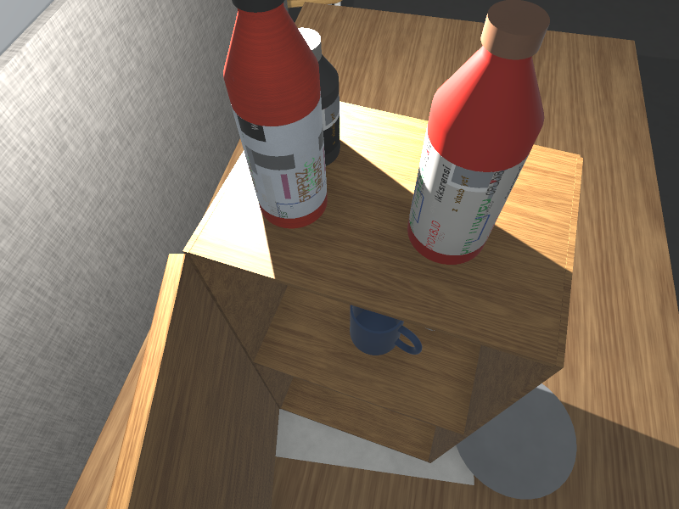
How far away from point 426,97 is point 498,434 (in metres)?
0.954

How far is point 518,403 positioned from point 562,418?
0.081 meters

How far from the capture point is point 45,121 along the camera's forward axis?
0.701 m

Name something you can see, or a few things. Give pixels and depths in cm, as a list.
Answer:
- bottle (479, 137): 25.2 cm
- plate (524, 447): 84.9 cm

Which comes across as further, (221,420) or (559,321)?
(221,420)

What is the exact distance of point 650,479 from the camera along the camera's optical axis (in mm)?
822

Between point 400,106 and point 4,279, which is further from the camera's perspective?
point 400,106

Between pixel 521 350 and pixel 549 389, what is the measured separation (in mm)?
656

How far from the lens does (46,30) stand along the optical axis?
67.2cm

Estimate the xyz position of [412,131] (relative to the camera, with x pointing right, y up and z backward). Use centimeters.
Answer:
(7.2, 12.2, -44.5)

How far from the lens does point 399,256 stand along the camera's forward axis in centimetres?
37.1

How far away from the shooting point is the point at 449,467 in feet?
2.746

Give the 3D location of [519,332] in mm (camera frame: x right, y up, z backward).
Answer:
(134, -59, -336)

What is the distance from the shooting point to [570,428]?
2.791ft

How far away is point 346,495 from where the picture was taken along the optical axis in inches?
32.18

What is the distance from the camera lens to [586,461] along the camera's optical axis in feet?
2.755

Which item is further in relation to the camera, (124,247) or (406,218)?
(124,247)

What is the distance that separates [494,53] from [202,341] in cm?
33.8
